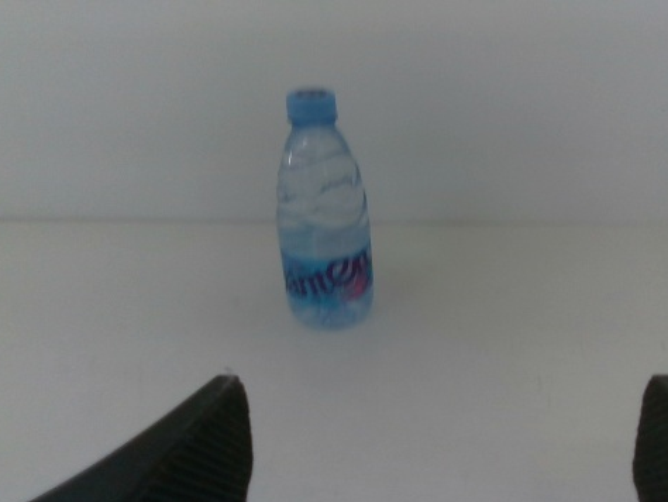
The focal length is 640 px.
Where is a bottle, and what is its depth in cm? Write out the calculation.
Position in the image: (320, 216)
Endpoints: (310, 89), (332, 328)
Size in the image = sqrt((332 - 310)**2 + (328 - 89)**2) = 240 px
True size ~ 17.0 cm
Distance from the camera = focal length * true size / size in the image = 640 * 17.0 / 240 = 45.3 cm
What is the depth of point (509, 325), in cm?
47.7
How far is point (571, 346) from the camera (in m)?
0.453
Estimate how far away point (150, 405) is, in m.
0.402
